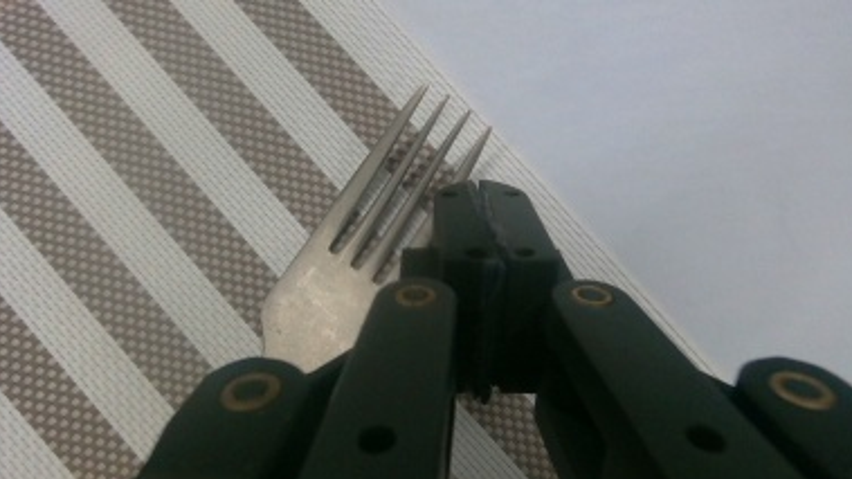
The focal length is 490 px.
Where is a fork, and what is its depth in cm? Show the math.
Location: (322, 295)
Endpoints: (328, 212), (396, 247)
Size in pixels = sqrt((396 - 328)^2 + (247 - 212)^2) = 76 px
Physical size ≈ 1.7 cm
Depth = focal length * physical size / size in pixels = 490 * 1.7 / 76 = 11.0 cm
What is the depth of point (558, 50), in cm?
11.8
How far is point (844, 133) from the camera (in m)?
0.119
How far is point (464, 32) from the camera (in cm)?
11.7
